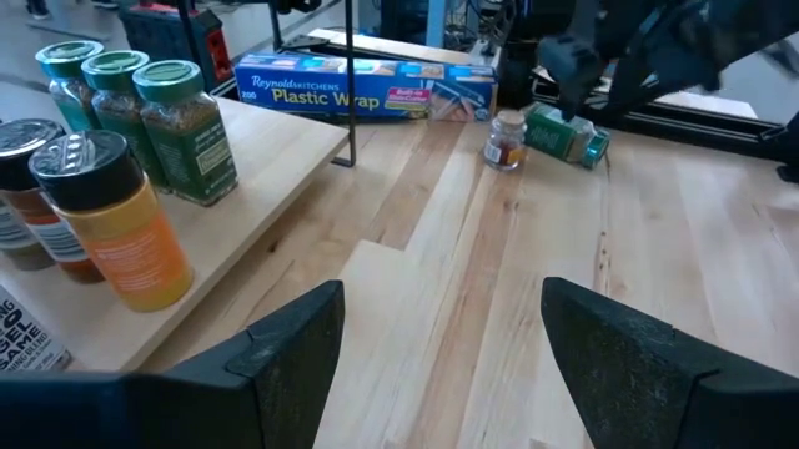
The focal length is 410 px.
Q1. The distance from the gripper fingertips to the black lid at x=88, y=173 is what? Give it in cm.
A1. 19.1 cm

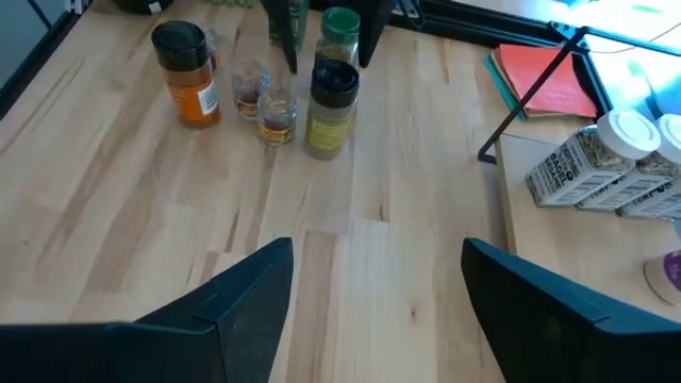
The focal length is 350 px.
Q2. The distance from the gripper fingertips to the green-lidded jar at x=339, y=27 is what? Give it in cm.
A2. 29.9 cm

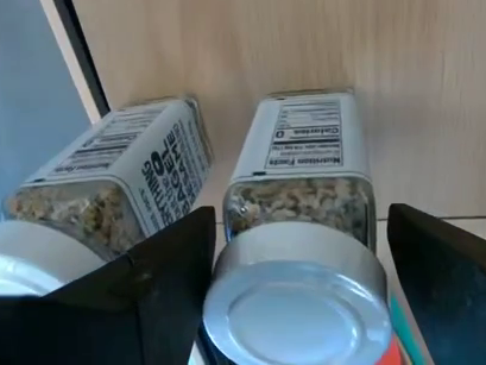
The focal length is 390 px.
Q3. The distance from the gripper fingertips to the silver-lidded jar at x=296, y=205 is what? Give it in cm.
A3. 0.8 cm

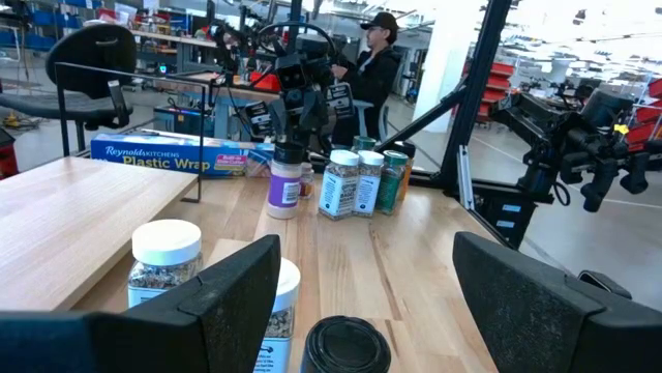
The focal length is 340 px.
Q4. The distance from the gripper fingertips to the black-lidded jar at x=344, y=347 is what? Give it in cm.
A4. 10.6 cm

